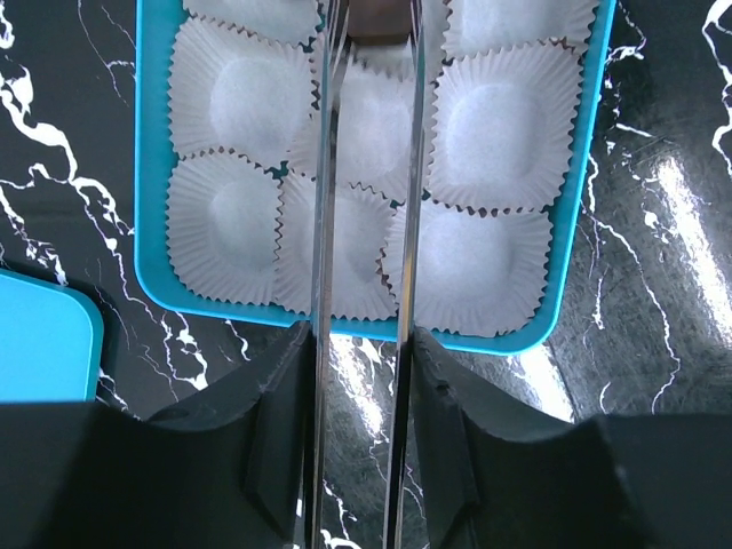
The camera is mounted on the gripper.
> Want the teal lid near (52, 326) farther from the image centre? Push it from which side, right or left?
right
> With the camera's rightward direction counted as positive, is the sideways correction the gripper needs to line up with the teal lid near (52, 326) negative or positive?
negative
